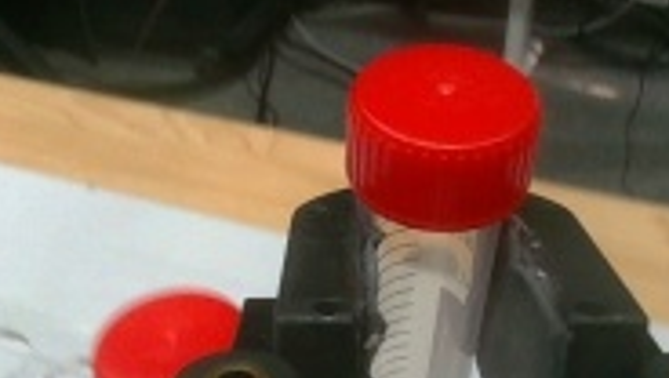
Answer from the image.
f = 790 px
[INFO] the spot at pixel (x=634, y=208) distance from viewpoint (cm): 35.3
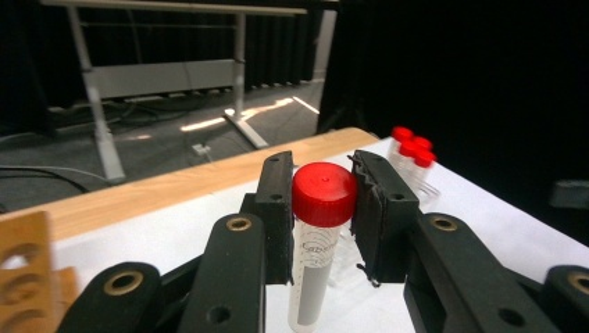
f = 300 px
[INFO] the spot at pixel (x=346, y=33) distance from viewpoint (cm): 138.7
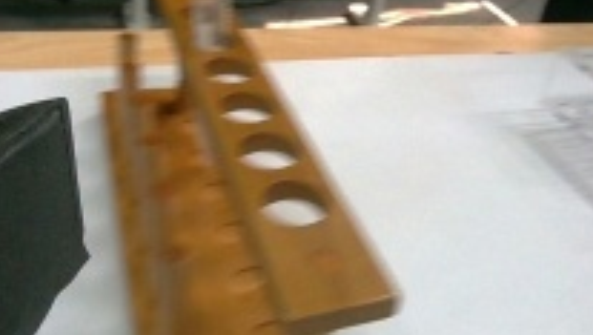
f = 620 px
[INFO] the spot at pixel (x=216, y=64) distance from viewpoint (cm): 28.6
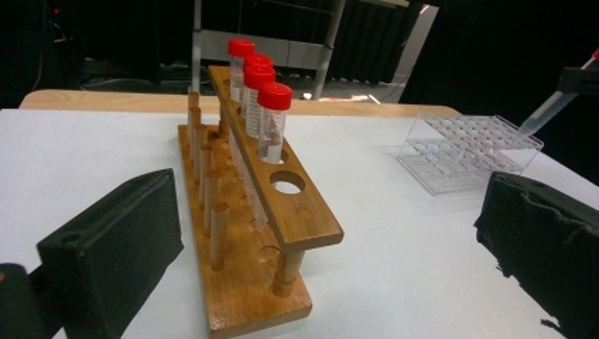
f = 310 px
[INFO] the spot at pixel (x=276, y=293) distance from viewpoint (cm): 20.4
